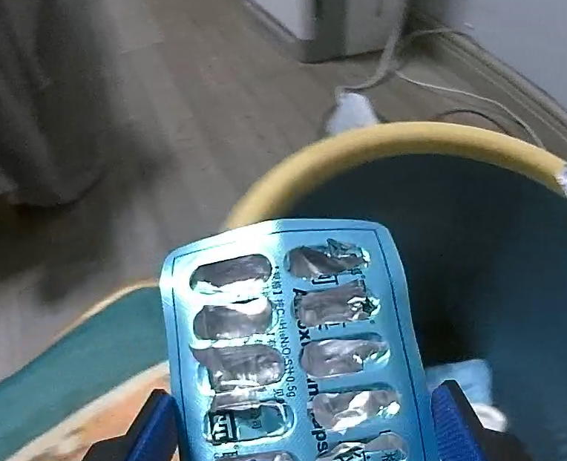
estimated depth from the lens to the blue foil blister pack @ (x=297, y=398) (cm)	10.7
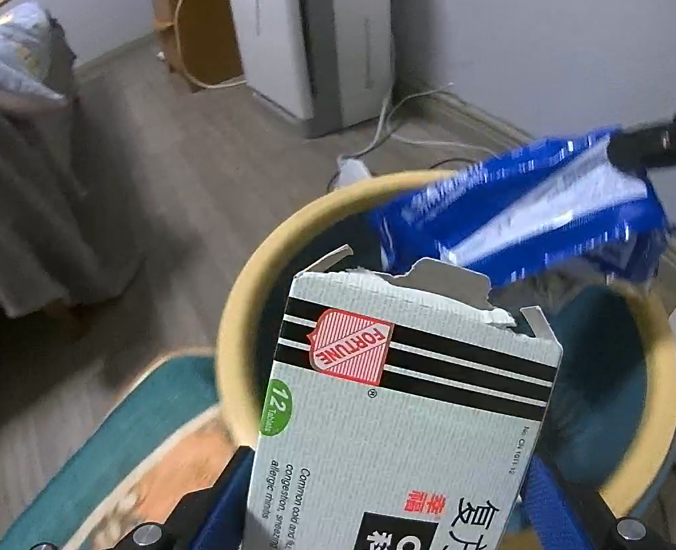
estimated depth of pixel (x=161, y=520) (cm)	17.0
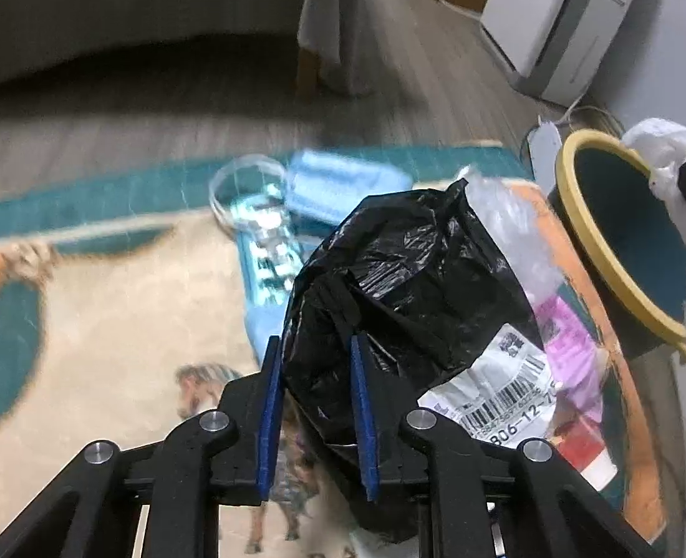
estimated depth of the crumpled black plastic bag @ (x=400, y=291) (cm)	14.1
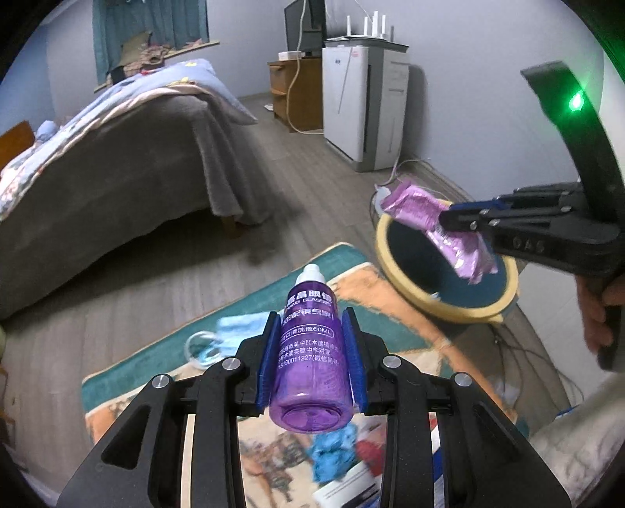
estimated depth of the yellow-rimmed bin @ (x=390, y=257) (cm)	32.1
